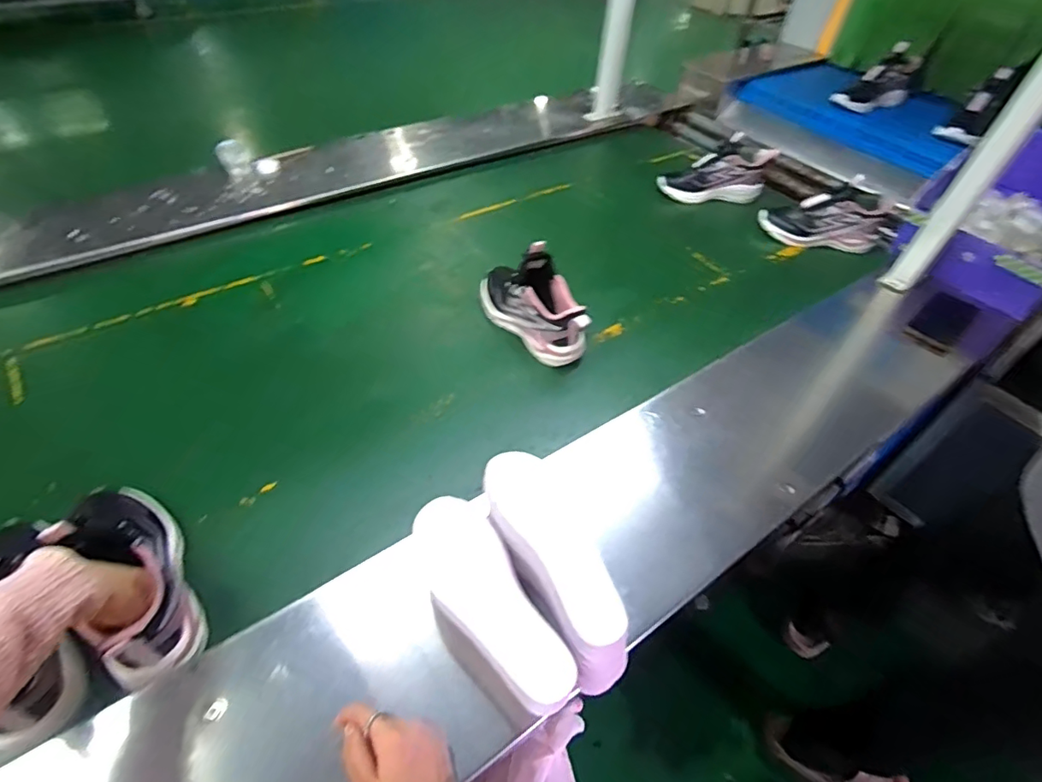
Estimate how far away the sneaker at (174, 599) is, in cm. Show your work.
Opposite edges: (95, 491), (149, 685)
Actual size across the line of sight ≈ 20.7 cm
Size in pixels = √((149 − 95)² + (685 − 491)²) = 201 px
Focal length ≈ 530 px
Depth = focal length × actual size / size in pixels = 530 × 20.7 / 201 = 54.6 cm
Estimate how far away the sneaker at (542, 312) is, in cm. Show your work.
Opposite edges: (502, 266), (563, 366)
Actual size across the line of sight ≈ 19.0 cm
Size in pixels = √((563 − 502)² + (366 − 266)²) = 117 px
Depth = focal length × actual size / size in pixels = 530 × 19.0 / 117 = 86.1 cm
